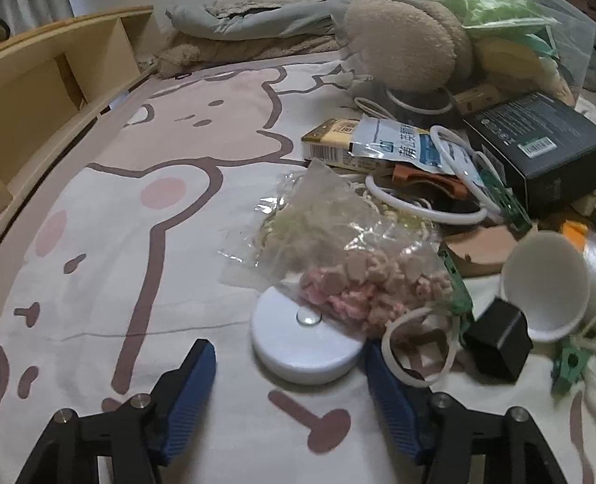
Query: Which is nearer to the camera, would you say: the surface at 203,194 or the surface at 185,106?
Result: the surface at 203,194
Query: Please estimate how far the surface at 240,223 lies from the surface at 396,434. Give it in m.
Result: roughly 0.137 meters
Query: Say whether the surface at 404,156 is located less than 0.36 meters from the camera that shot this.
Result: yes
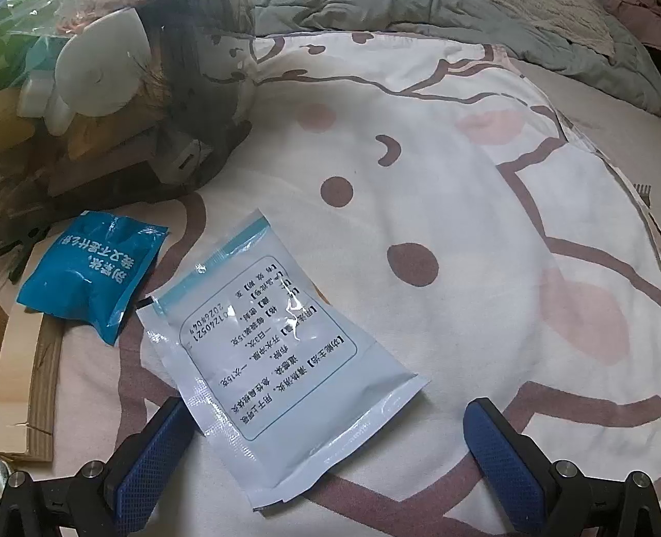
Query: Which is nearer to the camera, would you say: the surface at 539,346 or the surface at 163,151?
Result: the surface at 539,346
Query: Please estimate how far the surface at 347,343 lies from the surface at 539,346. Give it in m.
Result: roughly 0.071 meters
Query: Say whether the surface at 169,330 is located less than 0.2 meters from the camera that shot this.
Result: yes
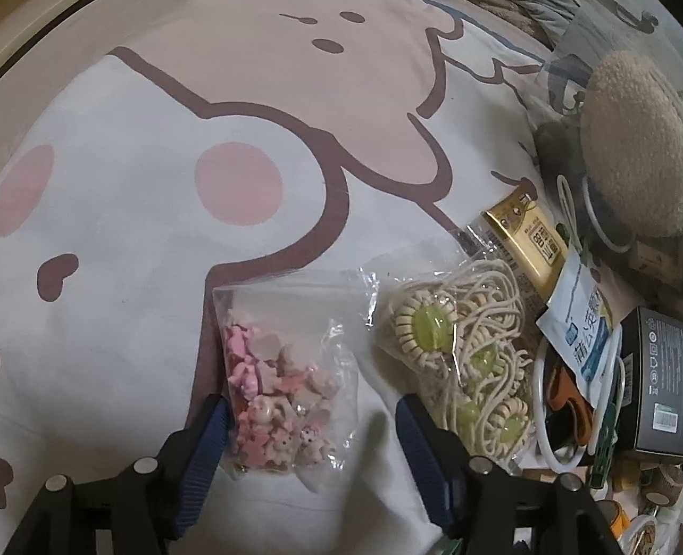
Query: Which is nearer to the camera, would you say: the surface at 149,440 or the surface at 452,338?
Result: the surface at 149,440
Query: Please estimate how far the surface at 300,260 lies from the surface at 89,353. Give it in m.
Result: roughly 0.090 meters
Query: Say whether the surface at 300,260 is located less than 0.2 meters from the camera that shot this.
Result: yes
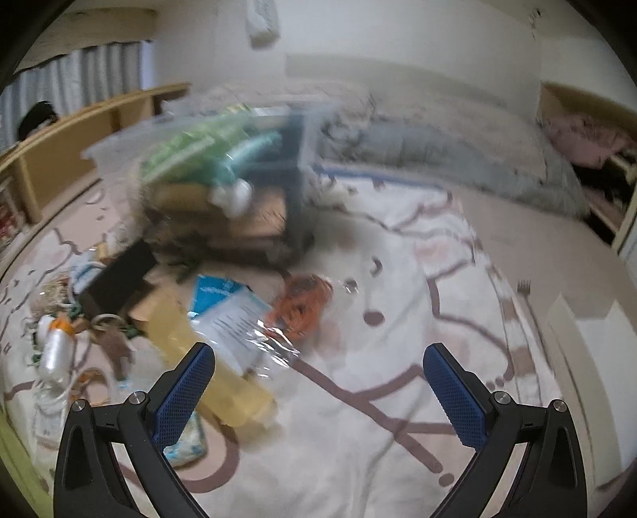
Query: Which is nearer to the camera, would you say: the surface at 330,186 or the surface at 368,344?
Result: the surface at 368,344
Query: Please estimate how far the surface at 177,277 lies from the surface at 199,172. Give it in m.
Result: roughly 0.130 meters
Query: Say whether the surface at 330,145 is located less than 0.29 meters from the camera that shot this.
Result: no
